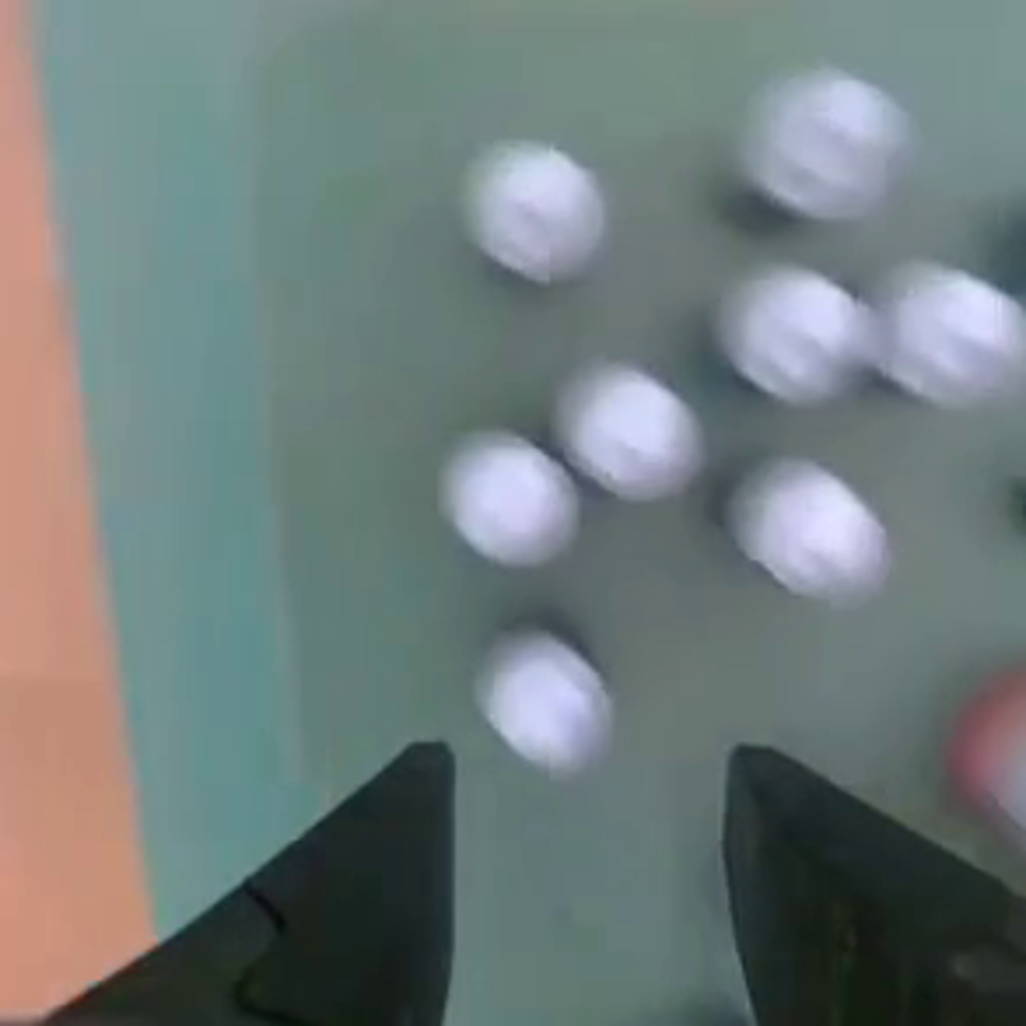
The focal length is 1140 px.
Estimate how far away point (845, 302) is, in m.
0.159
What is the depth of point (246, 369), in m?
0.203
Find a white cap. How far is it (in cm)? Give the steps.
Location: (530, 197)
Edge pixels: (535, 145), (535, 281)
Size in the image = 281 - 145 = 136 px
Actual size: about 1.9 cm
Depth = focal length * actual size / size in the image = 1140 * 1.9 / 136 = 15.9 cm
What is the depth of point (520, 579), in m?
0.207
